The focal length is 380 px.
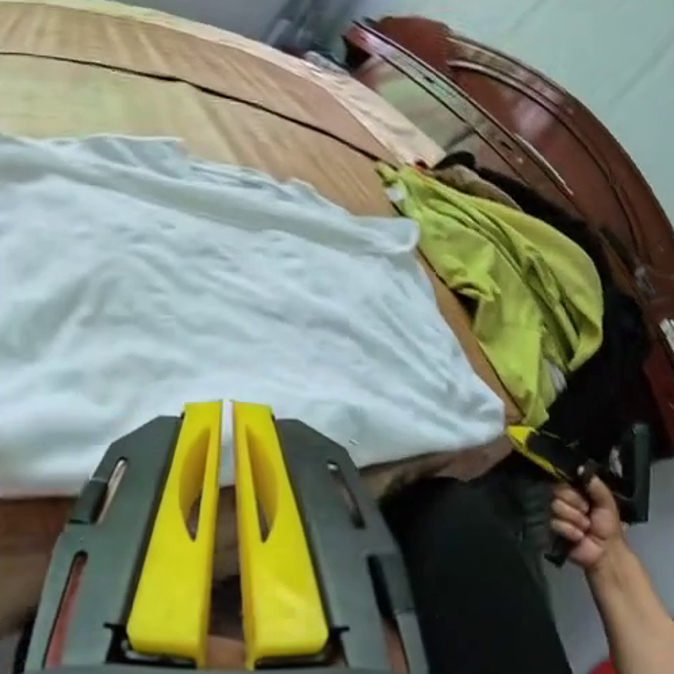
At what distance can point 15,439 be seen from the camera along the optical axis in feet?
0.590

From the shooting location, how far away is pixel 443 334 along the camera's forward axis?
64.4 centimetres

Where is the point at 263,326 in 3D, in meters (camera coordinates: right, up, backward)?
(-0.076, 0.012, -0.399)

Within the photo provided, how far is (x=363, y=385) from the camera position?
1.435 ft

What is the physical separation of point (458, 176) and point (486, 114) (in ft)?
3.203

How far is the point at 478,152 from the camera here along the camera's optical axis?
1.782 m

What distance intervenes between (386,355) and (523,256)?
634 millimetres

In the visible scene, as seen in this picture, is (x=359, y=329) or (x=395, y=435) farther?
(x=359, y=329)

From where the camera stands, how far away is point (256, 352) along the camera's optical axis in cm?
36.7

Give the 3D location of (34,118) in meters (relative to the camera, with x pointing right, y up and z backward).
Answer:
(-0.415, 0.365, -0.413)

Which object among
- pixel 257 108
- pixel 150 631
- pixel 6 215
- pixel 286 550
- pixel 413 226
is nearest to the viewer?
pixel 150 631

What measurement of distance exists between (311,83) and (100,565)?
206.1 centimetres

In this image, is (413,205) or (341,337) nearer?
(341,337)

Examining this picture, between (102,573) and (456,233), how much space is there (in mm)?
1004

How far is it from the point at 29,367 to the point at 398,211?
96.3cm

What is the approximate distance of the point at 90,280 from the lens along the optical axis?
0.922ft

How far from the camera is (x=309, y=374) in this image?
0.394 meters

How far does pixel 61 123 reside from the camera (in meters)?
0.439

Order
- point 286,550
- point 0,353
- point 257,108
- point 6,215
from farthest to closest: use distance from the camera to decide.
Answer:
point 257,108 → point 6,215 → point 0,353 → point 286,550

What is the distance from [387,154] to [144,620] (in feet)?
5.220

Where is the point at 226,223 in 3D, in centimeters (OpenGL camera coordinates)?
(-13.5, 15.0, -47.8)

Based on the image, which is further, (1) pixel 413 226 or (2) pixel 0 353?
(1) pixel 413 226

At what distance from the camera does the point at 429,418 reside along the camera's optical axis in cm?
48.2
